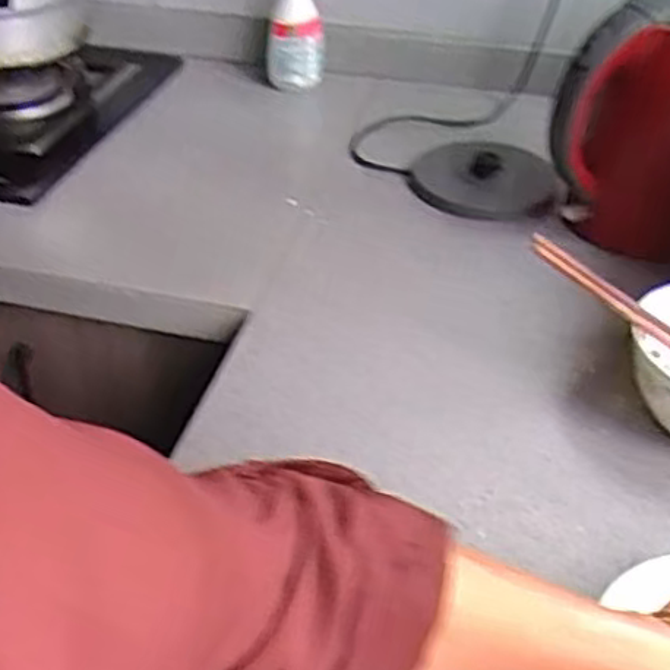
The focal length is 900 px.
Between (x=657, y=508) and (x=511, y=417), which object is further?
(x=511, y=417)

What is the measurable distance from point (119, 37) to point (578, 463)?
1.002 m

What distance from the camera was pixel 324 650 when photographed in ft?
1.157

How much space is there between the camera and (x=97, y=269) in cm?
88.6

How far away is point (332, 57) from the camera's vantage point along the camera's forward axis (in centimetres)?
130.6

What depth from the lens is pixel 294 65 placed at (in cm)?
121.7

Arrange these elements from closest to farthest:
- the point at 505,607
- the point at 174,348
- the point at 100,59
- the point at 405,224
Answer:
the point at 505,607 → the point at 174,348 → the point at 405,224 → the point at 100,59

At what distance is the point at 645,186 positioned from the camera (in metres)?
1.057

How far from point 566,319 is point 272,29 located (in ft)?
2.042

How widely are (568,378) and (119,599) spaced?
0.573m

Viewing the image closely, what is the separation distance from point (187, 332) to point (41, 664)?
2.062ft

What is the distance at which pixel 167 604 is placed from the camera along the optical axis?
0.927ft

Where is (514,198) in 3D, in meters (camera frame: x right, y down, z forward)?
(0.195, -0.148, 1.002)

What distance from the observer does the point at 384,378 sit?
75.6 cm

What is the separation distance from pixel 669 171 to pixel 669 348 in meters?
0.404

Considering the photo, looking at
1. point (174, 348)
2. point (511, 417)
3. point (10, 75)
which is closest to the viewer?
point (511, 417)

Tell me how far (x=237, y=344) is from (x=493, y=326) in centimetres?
22.9

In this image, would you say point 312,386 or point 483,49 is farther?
point 483,49

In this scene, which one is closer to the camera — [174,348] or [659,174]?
[174,348]

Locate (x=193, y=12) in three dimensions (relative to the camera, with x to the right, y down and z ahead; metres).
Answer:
(-0.205, -0.465, 1.314)

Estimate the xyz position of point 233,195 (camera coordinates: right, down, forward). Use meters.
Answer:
(-0.118, -0.160, 1.040)

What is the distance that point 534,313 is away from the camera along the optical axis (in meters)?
0.823

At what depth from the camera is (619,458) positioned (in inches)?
27.20
